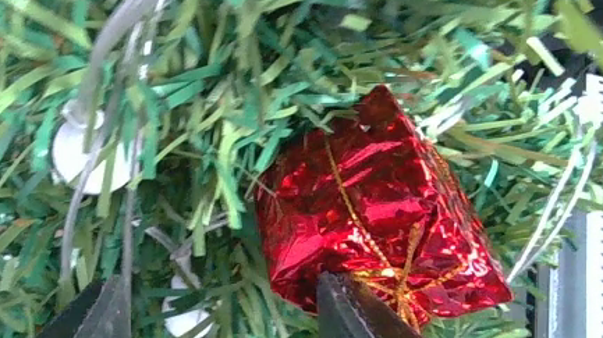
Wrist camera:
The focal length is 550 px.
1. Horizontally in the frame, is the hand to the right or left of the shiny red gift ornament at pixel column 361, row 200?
Left
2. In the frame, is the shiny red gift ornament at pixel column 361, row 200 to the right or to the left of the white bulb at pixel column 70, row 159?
Right
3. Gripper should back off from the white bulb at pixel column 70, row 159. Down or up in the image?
Down
